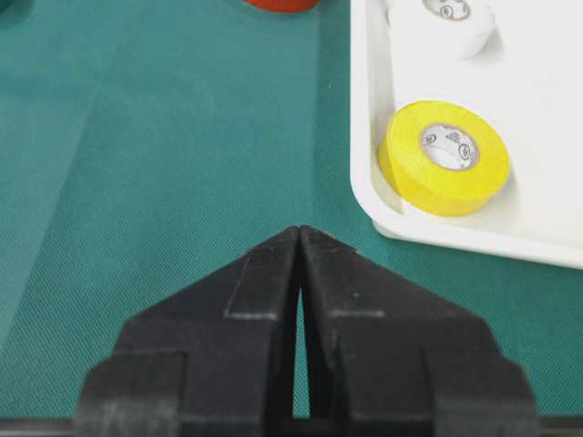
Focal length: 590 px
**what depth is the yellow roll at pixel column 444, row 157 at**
0.338 metres

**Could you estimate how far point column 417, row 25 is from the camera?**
0.439 metres

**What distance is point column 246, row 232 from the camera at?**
0.311 metres

